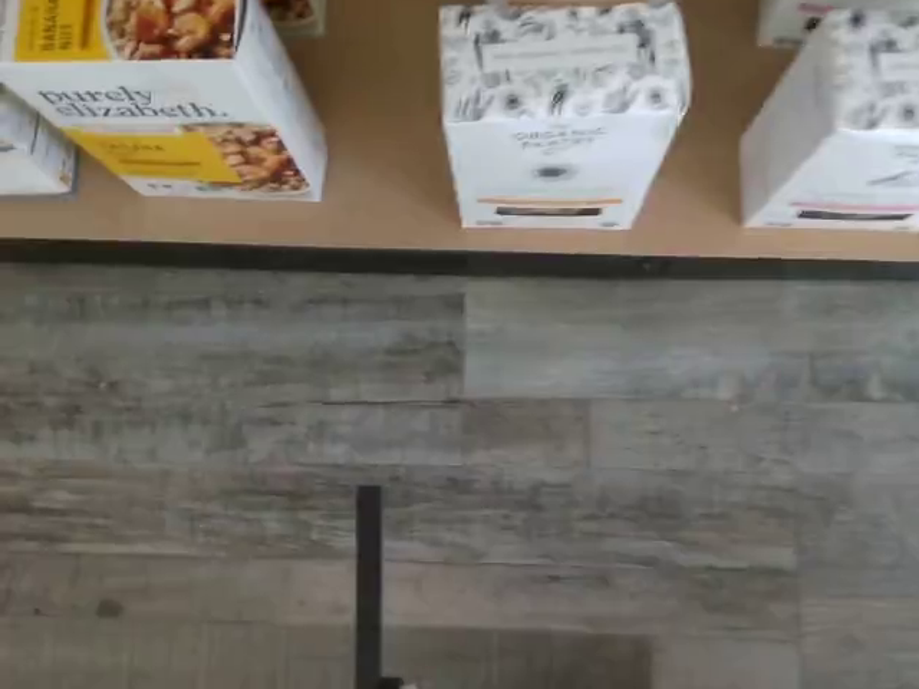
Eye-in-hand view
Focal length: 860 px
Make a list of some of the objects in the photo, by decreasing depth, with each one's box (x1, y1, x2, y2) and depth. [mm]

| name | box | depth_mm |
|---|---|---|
| white patterned box | [0, 85, 76, 195] | 586 |
| white patterned box | [741, 10, 919, 231] | 447 |
| white patterned box | [439, 3, 691, 230] | 435 |

